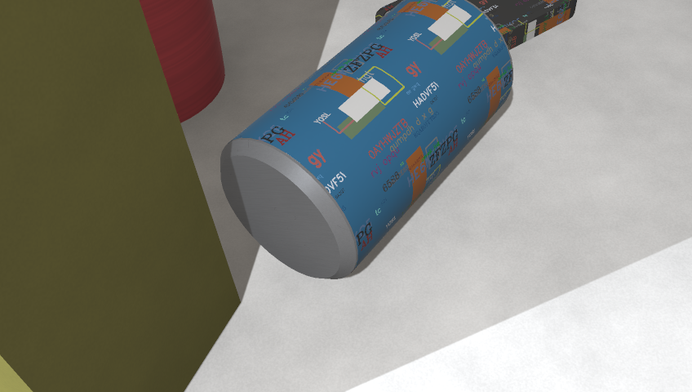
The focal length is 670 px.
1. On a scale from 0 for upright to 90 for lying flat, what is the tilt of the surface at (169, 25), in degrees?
about 1 degree
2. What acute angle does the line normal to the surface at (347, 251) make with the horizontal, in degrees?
about 2 degrees
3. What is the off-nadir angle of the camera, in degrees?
about 43 degrees
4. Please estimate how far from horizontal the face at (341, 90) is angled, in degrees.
about 3 degrees
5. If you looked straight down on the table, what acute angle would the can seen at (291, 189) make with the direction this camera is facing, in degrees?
about 42 degrees
